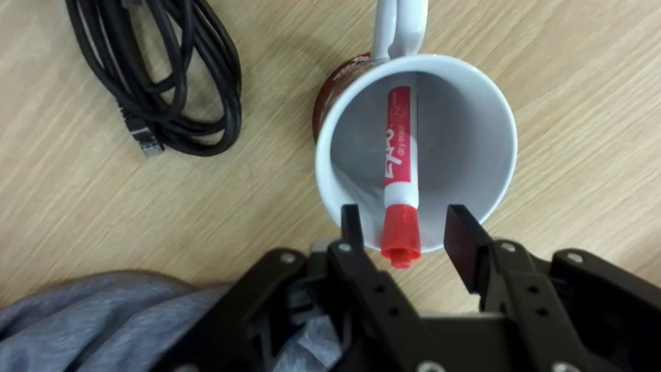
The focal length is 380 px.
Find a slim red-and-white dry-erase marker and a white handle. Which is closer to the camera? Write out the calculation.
Slim red-and-white dry-erase marker: pixel (400, 150), depth ≈ 18.2 cm
White handle: pixel (408, 31), depth ≈ 15.5 cm
Depths: 15.5 < 18.2
Closer: white handle
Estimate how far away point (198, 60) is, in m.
0.23
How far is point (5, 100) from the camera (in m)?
0.23
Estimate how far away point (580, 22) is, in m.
0.24
